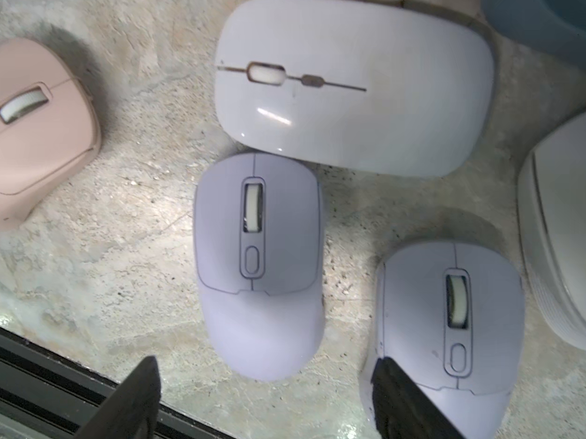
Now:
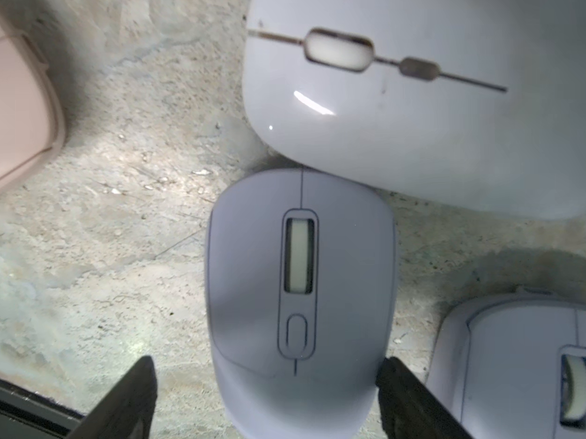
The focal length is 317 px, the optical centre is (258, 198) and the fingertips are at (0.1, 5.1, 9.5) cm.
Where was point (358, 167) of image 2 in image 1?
[287, 146]
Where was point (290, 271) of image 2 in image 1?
[246, 218]
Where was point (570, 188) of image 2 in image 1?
[428, 152]
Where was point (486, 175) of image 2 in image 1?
[369, 146]
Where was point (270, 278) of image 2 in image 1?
[233, 224]
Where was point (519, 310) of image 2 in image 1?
[415, 247]
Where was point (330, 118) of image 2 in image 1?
[266, 115]
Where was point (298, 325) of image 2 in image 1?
[253, 254]
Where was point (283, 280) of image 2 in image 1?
[242, 224]
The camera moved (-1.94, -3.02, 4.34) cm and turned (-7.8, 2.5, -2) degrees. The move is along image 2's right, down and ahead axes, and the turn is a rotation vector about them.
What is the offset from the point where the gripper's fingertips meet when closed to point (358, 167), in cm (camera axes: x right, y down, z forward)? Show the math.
In image 1: (287, 146)
Lens distortion: small
With the camera's turn undone = (287, 146) rotated by (7.8, -2.5, 2) degrees = (276, 101)
Disparity in x = 276 - 358 = -82 px
Pixels from centre = 276 - 258 = 18 px
Depth = (focal length * move right - pixels from centre * move ahead) / disparity = (317 * (-1.94) - 18 * 4.34) / (-82) = (-614.98 - 78.12) / (-82) = -693.1 / (-82) = 8.5 cm
Right of the camera = (x - centre x) * depth / focal length = (358 - 258) * 8.5 / 317 = 2.7 cm
Down from the camera = (y - centre y) * depth / focal length = (167 - 198) * 8.5 / 317 = -0.8 cm
From the fingertips = (right, down, depth) - fingertips = (2.7, -0.8, 8.5) - (0.1, 5.1, 9.5) = (2.6, -5.9, -1.0) cm
Would the fingertips close on that exact spot? no
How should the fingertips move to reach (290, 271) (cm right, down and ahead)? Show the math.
In image 1: (246, 218)
Lens distortion: small
With the camera's turn undone = (246, 218) rotated by (7.8, -2.5, 2) degrees = (232, 174)
Disparity in y = 174 - 271 = -97 px
Pixels from centre = 174 - 198 = -24 px
Depth = (focal length * move down - pixels from centre * move ahead) / disparity = (317 * (-3.02) - (-24) * 4.34) / (-97) = (-957.34 - (-104.16)) / (-97) = -853.18 / (-97) = 8.8 cm
Right of the camera = (x - centre x) * depth / focal length = (290 - 258) * 8.8 / 317 = 0.9 cm
Down from the camera = (y - centre y) * depth / focal length = (271 - 198) * 8.8 / 317 = 2.0 cm
From the fingertips = (right, down, depth) - fingertips = (0.9, 2.0, 8.8) - (0.1, 5.1, 9.5) = (0.8, -3.1, -0.7) cm
Would the fingertips close on that exact spot? no
